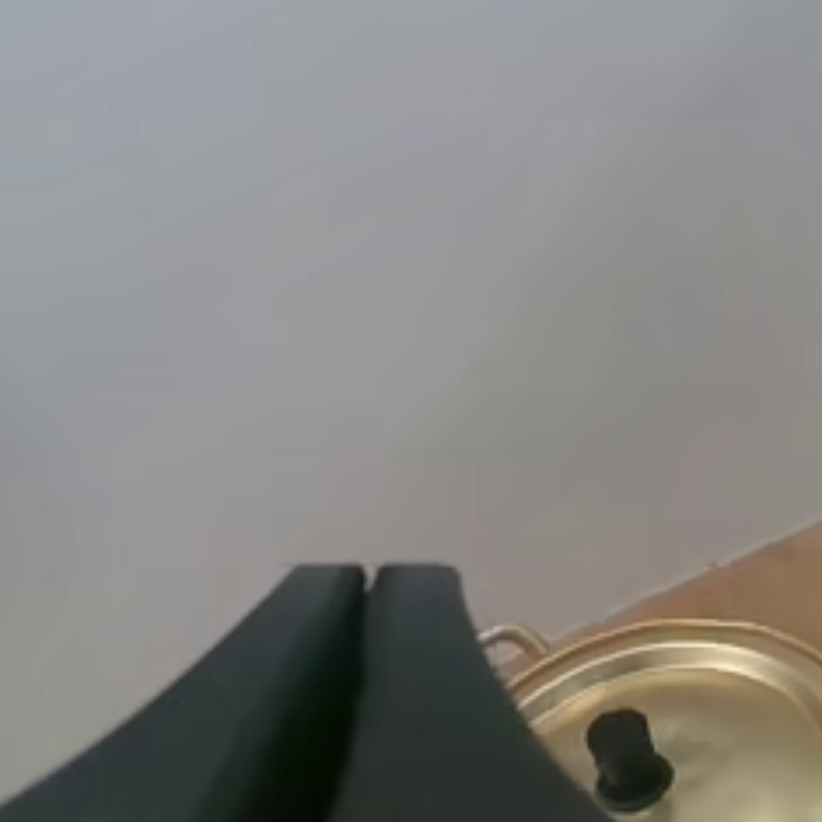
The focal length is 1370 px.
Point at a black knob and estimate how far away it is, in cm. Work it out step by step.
Pixel: (627, 767)
Edges: (601, 714), (645, 801)
Size in pixels = sqrt((645 - 601)^2 + (801 - 714)^2) = 97 px
Actual size: about 3.2 cm
Distance = focal length * actual size / size in pixels = 1370 * 3.2 / 97 = 45.2 cm
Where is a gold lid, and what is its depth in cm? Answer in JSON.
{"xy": [753, 774], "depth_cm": 46.6}
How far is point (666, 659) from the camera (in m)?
0.538
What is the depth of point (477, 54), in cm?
58.8
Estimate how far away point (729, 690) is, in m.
0.512
